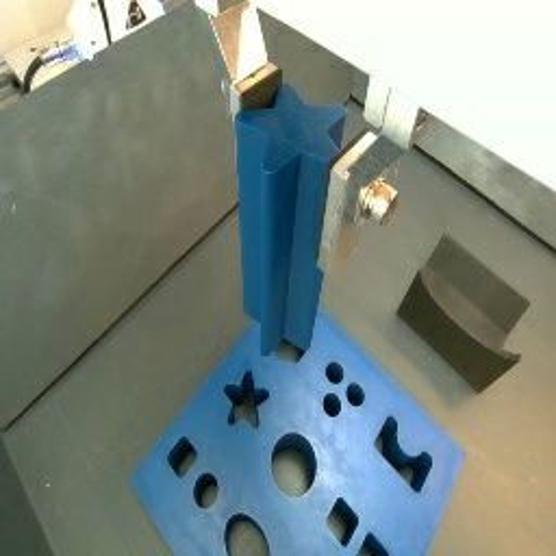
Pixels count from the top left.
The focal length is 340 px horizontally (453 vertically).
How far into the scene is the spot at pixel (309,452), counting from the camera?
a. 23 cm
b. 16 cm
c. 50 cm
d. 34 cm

d.

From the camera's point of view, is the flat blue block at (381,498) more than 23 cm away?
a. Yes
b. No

a.

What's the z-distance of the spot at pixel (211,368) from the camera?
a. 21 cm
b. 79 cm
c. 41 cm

c.

